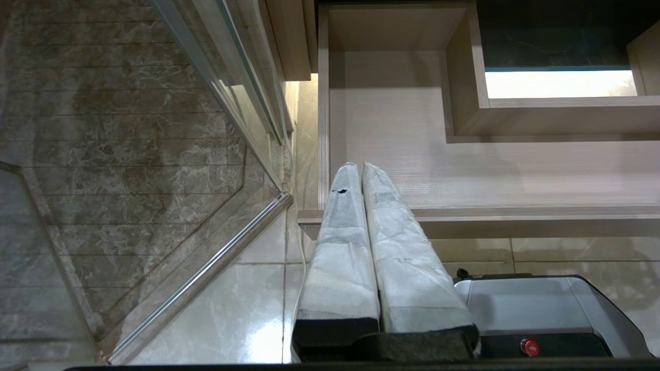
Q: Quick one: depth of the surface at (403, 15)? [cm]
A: 58.9
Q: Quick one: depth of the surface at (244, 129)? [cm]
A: 47.2
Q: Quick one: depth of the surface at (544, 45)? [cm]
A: 72.7
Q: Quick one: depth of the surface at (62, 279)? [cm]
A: 79.5
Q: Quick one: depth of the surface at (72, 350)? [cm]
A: 75.5
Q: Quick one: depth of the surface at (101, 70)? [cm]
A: 95.7
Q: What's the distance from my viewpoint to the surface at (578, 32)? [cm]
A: 73.2
